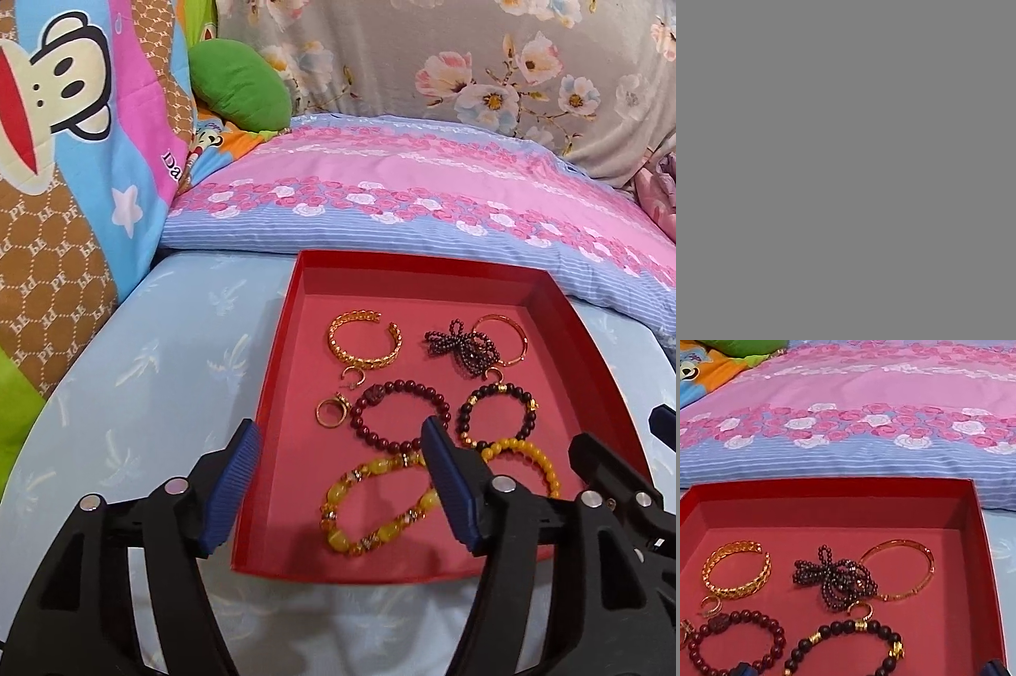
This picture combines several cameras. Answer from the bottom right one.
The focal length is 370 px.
**Give me the range from the camera to the surface at (931, 485). Give it in metres.**
Around 0.277 meters

**Give me the range from the camera to the shallow red tray at pixel (832, 496). Give it in metres.**
Around 0.298 meters

**Give me the range from the camera to the surface at (791, 443). Give it in metres.**
Around 0.394 meters

**Give me the range from the camera to the surface at (716, 530). Give it in metres.**
Around 0.334 meters

